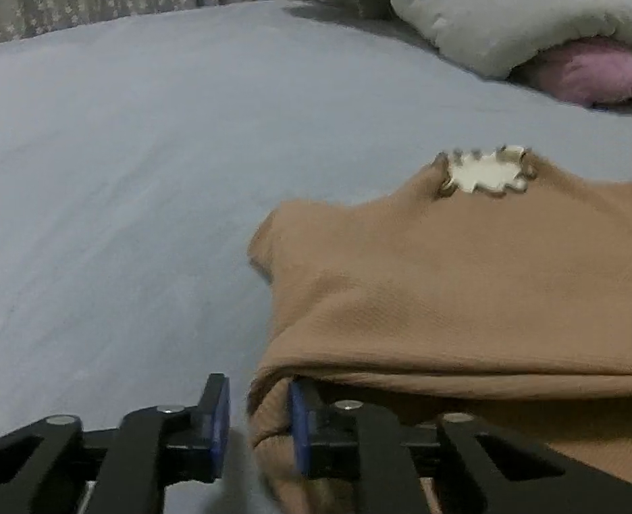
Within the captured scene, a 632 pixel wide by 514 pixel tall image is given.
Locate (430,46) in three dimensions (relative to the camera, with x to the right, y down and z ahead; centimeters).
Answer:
(19.8, -35.0, 78.5)

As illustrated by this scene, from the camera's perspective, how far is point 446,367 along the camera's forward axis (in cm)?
16.1

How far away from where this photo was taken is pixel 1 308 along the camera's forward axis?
0.749 ft

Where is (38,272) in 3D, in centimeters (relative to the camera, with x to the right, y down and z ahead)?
(-15.7, 0.8, 25.6)

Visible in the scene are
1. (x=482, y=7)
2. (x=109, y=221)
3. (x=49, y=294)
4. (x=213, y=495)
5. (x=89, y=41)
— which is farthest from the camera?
(x=89, y=41)

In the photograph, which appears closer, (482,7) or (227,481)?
(227,481)

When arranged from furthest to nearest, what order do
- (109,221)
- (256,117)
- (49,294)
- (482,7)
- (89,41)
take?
(89,41)
(482,7)
(256,117)
(109,221)
(49,294)

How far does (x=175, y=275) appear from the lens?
0.838ft

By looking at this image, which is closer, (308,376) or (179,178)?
(308,376)

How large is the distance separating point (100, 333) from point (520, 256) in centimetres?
22.0

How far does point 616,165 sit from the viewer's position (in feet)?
1.32

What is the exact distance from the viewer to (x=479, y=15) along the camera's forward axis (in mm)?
589

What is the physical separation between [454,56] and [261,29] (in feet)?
1.37

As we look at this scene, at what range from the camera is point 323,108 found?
484 millimetres

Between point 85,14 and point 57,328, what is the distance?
2195 mm

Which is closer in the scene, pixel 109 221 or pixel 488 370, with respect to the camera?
pixel 488 370

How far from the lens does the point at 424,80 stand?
0.59 meters

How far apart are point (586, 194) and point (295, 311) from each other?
25.3 cm

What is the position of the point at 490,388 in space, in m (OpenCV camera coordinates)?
(0.059, 0.043, 0.158)

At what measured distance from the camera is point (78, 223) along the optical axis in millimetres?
301

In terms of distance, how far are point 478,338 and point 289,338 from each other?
0.07 metres

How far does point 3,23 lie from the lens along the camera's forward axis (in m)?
1.76

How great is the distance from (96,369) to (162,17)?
3.817 feet
